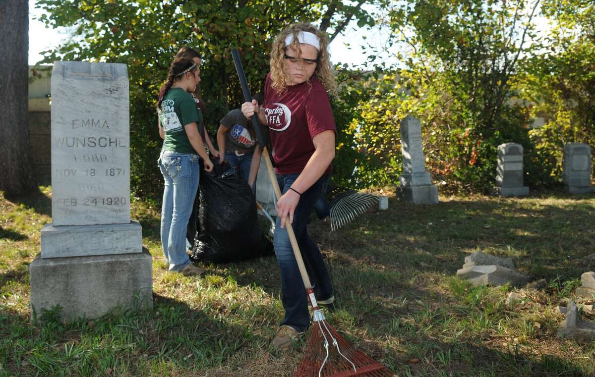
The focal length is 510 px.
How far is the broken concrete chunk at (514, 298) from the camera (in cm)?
333.7
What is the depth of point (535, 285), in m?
3.678
